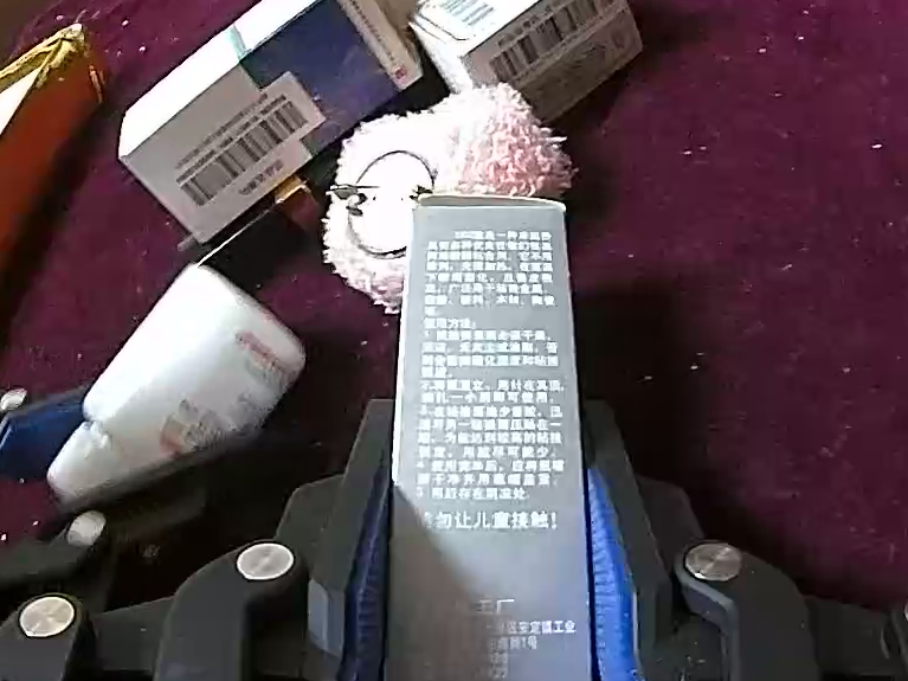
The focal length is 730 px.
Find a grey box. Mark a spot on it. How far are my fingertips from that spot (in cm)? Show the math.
Where the fingertips would meet: pixel (488, 444), depth ~ 12.9 cm
Grey box: pixel (490, 579), depth ~ 8.9 cm
Ahead = object depth - fingertip depth = 8.9 - 12.9 = -4.0 cm
Right of the fingertips ~ 0.0 cm
Down from the fingertips ~ 0.8 cm
Distance = sqrt(ahead**2 + right**2 + down**2) = sqrt((-4.0)**2 + 0.0**2 + 0.8**2) = 4.1 cm
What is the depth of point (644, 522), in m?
0.087
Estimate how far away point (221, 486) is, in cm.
13.7
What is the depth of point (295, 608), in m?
0.075
